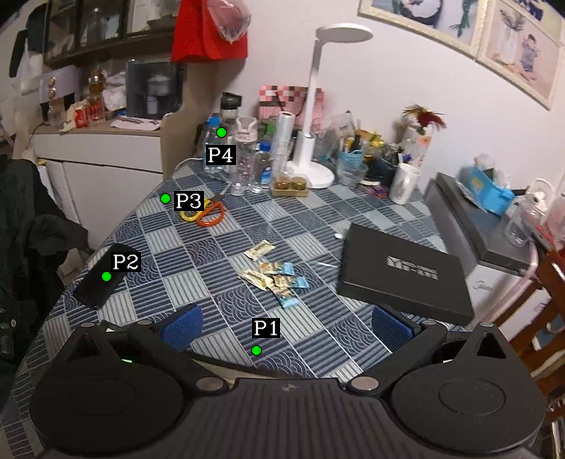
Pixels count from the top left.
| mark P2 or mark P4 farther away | mark P4 |
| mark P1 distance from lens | 39.0 centimeters |
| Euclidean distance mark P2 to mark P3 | 29.4 centimeters |
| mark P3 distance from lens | 64.6 centimeters |
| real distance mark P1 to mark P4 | 60.7 centimeters |
